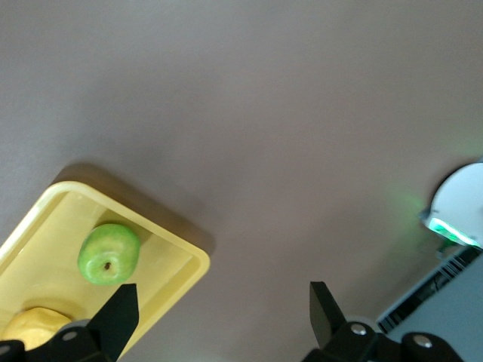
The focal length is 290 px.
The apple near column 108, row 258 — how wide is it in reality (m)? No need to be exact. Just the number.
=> 0.07
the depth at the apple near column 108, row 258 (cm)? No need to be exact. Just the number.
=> 38
